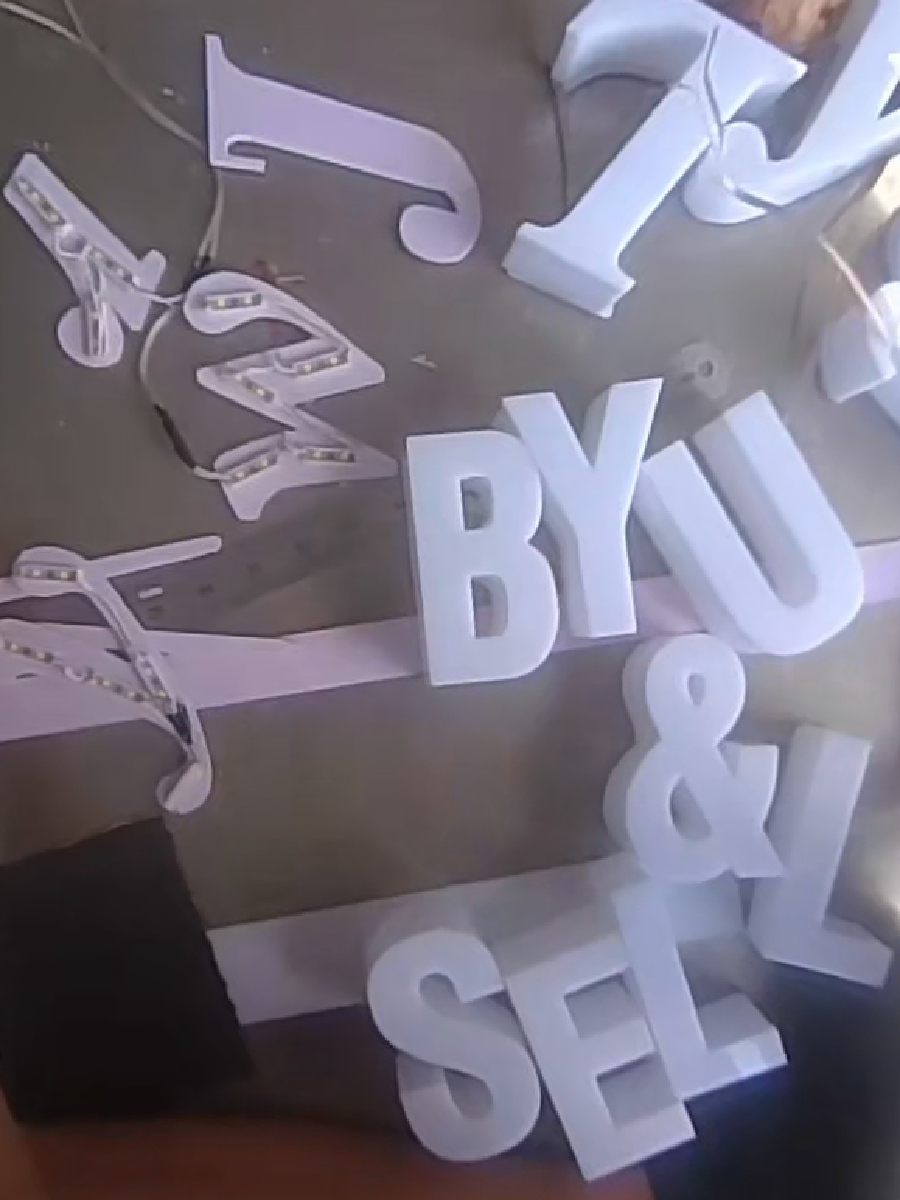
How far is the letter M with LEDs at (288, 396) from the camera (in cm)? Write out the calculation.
Edge pixels: (210, 273), (257, 520)
True span ≈ 11.6 cm
Span in the image = √((257 − 210)² + (520 − 273)²) = 251 px
Focal length ≈ 1020 px
Depth = focal length × true span ÷ span in the image = 1020 × 11.6 ÷ 251 = 47.1 cm
